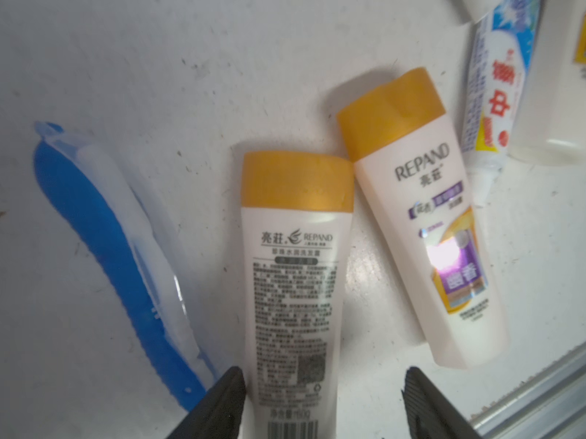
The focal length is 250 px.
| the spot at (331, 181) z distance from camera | 3.3 inches |
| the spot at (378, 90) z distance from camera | 3.6 inches |
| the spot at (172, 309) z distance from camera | 4.0 inches |
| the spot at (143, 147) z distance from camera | 3.9 inches |
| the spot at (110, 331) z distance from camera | 4.0 inches |
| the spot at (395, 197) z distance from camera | 3.7 inches |
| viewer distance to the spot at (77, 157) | 3.5 inches |
